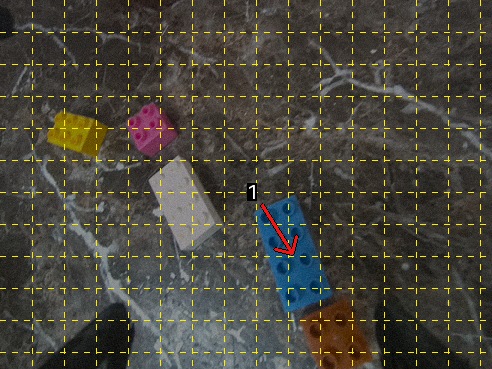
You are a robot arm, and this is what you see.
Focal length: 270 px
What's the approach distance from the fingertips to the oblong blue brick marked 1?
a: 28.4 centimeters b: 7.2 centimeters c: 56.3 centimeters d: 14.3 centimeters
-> b
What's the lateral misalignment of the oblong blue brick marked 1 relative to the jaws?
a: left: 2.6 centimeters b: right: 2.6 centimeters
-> b
